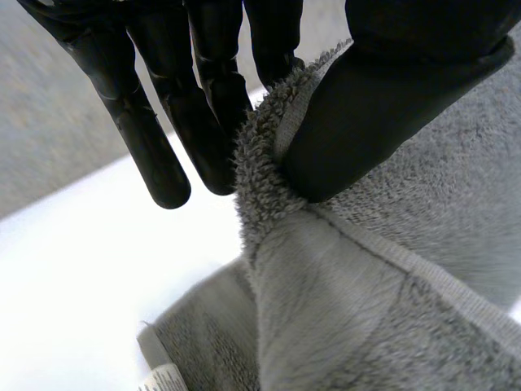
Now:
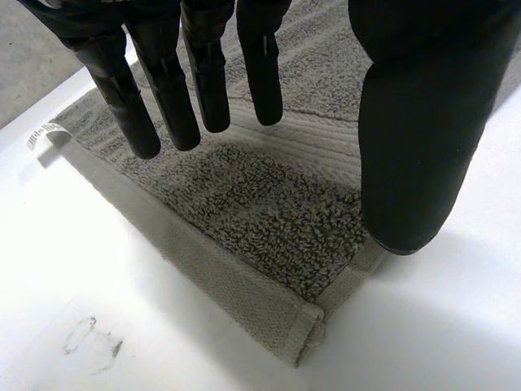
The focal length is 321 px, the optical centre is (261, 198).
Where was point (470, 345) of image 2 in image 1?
out of view
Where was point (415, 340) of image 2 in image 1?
out of view
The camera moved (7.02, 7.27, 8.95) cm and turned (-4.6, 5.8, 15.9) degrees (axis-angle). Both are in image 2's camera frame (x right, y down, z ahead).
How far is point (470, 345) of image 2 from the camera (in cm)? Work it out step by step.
Match in image 1: out of view, so can't triangulate
Estimated depth ≈ 10.4 cm
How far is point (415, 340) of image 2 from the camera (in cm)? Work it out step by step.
Match in image 1: out of view, so can't triangulate
Estimated depth ≈ 10.9 cm
